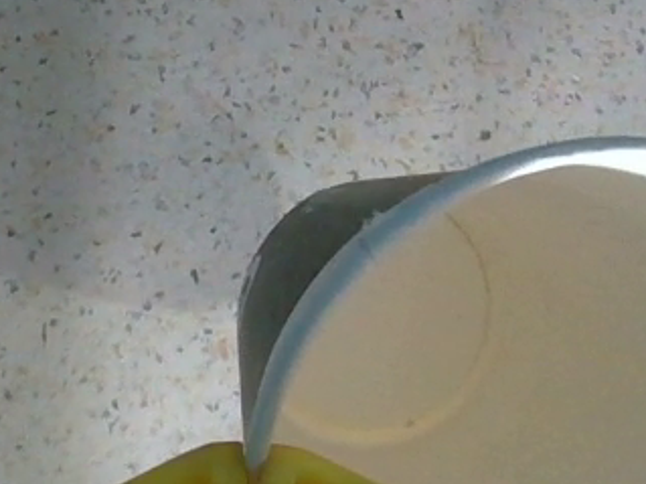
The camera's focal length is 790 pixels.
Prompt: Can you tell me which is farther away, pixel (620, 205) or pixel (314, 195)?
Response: Pixel (314, 195).

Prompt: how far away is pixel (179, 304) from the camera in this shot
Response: 24.0 cm.

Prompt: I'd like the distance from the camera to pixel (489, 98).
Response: 26.0 cm.

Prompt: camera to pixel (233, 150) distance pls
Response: 24.0 cm.

